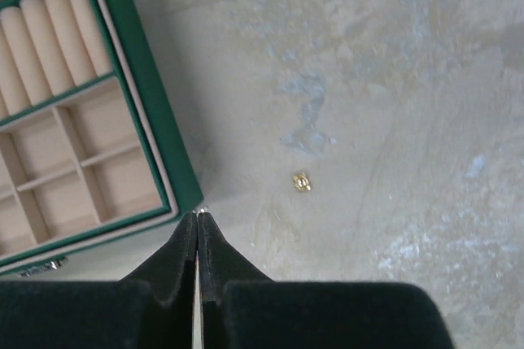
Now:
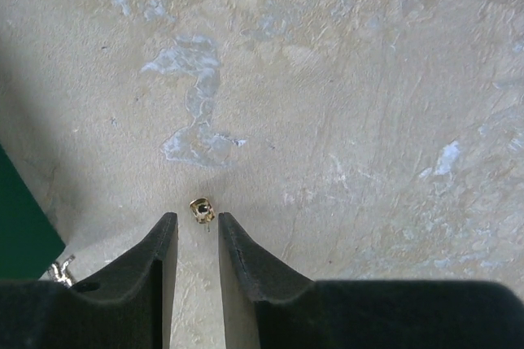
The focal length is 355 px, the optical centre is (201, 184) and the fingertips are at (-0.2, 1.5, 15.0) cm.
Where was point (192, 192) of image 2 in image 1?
[296, 170]
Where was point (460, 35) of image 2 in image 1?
[486, 86]
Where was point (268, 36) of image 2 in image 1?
[358, 76]
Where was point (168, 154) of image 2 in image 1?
[283, 143]
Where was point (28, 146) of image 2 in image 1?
[195, 129]
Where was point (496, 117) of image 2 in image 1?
[512, 141]
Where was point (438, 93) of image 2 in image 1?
[470, 122]
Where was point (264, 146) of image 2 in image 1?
[348, 145]
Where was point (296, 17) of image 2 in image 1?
[377, 66]
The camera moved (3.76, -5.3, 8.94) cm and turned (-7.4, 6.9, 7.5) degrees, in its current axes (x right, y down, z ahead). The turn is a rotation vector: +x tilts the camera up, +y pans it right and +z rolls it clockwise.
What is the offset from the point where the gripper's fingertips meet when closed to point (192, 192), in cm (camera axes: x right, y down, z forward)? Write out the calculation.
Same point in image 1: (296, 170)
Lens distortion: small
With the camera's turn undone = (296, 170) rotated by (7.4, -6.9, -7.5) degrees = (247, 115)
Parallax in y = 115 - 192 = -77 px
Pixels from centre = 115 - 184 = -69 px
Depth = (focal length × move down - pixels from centre × move ahead) / parallax = (355 × (-5.3) - (-69) × 8.94) / (-77) = (-1881.5 - (-616.86)) / (-77) = -1264.64 / (-77) = 16.4 cm
Right of the camera = (x - centre x) × depth / focal length = (192 - 201) × 16.4 / 355 = -0.4 cm
Down from the camera = (y - centre y) × depth / focal length = (192 - 184) × 16.4 / 355 = 0.4 cm
From the fingertips = (right, down, depth) - fingertips = (-0.4, 0.4, 16.4) - (-0.2, 1.5, 15.0) = (-0.2, -1.1, 1.4) cm
Between the fingers? no
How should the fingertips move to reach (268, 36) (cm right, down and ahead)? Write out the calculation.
Same point in image 1: (358, 76)
Lens distortion: small
With the camera's turn undone = (358, 76) rotated by (7.4, -6.9, -7.5) degrees = (298, 12)
Parallax in x = 298 - 268 = 30 px
Pixels from centre = 298 - 201 = 97 px
Depth = (focal length × move right - pixels from centre × move ahead) / parallax = (355 × 3.76 - 97 × 8.94) / 30 = (1334.8 - 867.18) / 30 = 467.62 / 30 = 15.6 cm
Right of the camera = (x - centre x) × depth / focal length = (268 - 201) × 15.6 / 355 = 2.9 cm
Down from the camera = (y - centre y) × depth / focal length = (36 - 184) × 15.6 / 355 = -6.5 cm
From the fingertips = (right, down, depth) - fingertips = (2.9, -6.5, 15.6) - (-0.2, 1.5, 15.0) = (3.1, -8.0, 0.6) cm
Between the fingers? no
